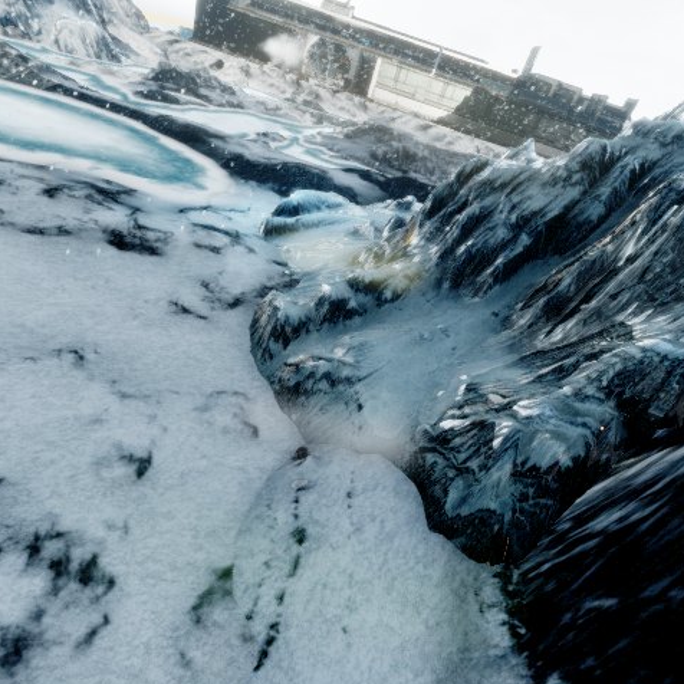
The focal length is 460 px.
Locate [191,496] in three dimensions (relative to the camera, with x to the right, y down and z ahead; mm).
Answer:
(-1428, 1465, 4400)

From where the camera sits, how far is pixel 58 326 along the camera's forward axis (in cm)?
591

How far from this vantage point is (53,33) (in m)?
22.0

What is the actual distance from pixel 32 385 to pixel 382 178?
527 inches

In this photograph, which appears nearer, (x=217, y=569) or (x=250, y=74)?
(x=217, y=569)

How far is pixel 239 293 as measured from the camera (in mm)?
7579

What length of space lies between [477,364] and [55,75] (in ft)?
62.8

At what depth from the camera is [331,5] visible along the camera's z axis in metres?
36.6

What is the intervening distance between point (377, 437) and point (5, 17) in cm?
2814

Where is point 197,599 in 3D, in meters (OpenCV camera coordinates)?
(-1.13, 2.01, 3.63)

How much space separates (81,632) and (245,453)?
2.13 meters

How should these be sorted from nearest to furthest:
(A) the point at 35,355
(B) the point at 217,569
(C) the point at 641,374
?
1. (C) the point at 641,374
2. (B) the point at 217,569
3. (A) the point at 35,355

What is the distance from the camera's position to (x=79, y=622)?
3262 millimetres

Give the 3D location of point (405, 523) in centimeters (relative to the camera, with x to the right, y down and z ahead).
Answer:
(57, 162, 415)

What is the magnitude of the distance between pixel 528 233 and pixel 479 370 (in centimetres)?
203

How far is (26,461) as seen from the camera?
4.18 meters

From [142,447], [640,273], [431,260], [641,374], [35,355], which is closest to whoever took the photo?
[641,374]

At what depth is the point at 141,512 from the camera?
4100 mm

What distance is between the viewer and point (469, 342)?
210 inches

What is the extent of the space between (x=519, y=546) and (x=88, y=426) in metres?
4.21

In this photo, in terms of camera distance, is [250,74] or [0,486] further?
[250,74]

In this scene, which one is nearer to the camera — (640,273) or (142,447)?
(640,273)

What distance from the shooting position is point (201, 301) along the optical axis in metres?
7.20
